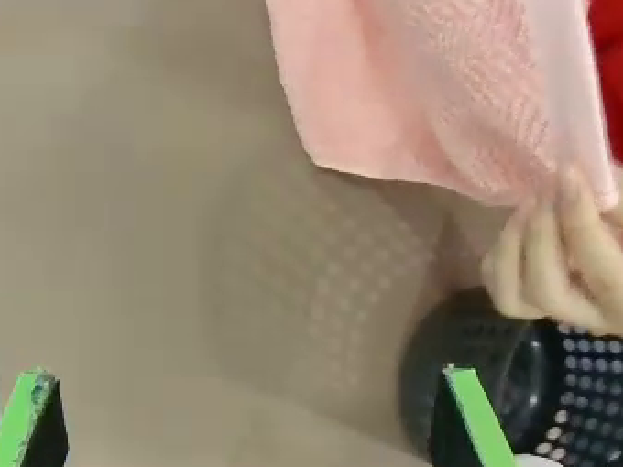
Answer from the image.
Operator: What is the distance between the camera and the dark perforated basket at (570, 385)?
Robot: 67.4 cm.
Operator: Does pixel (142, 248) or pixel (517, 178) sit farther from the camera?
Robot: Pixel (142, 248).
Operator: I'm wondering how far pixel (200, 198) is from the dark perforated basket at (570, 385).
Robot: 43.8 cm.
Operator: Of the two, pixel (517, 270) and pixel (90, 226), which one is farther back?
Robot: Pixel (90, 226).
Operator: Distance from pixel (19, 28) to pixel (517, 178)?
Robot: 43.4 cm.
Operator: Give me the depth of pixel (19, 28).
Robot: 52.7 cm.
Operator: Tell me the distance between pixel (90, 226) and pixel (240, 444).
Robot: 24.1 cm.
